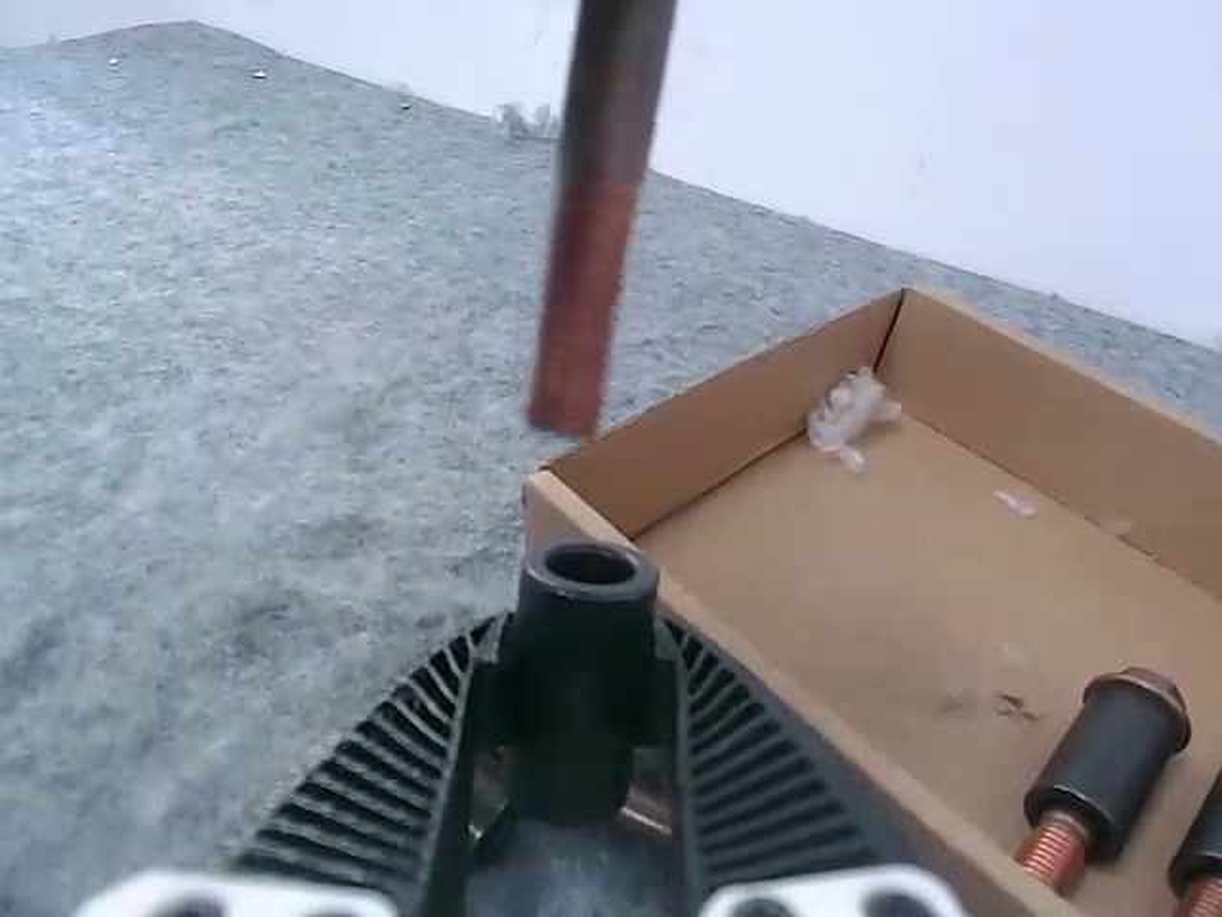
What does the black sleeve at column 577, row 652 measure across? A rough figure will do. 0.02 meters
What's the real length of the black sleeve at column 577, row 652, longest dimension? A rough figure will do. 0.04 meters
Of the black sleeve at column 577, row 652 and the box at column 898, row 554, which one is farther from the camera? the box
